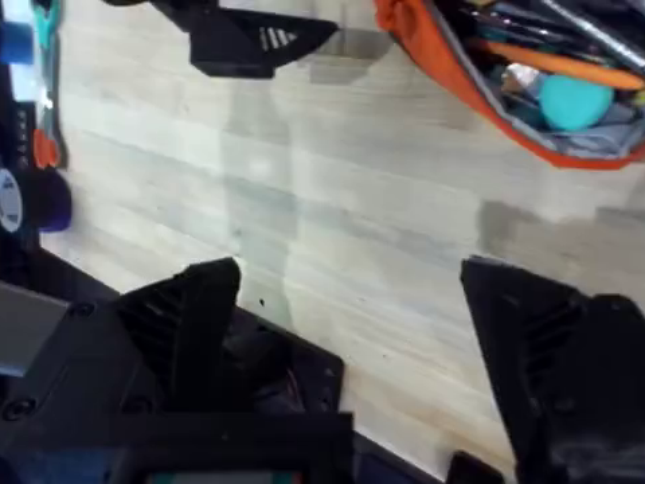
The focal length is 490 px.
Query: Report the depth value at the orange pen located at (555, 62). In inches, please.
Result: The depth is 11.6 inches.
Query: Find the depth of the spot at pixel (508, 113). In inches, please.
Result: That's 10.8 inches.
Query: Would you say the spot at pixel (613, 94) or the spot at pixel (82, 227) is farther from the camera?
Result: The spot at pixel (82, 227) is further away.
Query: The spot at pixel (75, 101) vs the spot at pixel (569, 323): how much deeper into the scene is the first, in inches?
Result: Something like 23.5 inches.
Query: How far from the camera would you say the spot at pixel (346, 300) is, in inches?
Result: It's about 19.2 inches away.
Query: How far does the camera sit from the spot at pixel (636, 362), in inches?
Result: Approximately 4.5 inches.
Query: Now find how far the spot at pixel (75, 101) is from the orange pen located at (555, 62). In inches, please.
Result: The distance is about 26.4 inches.
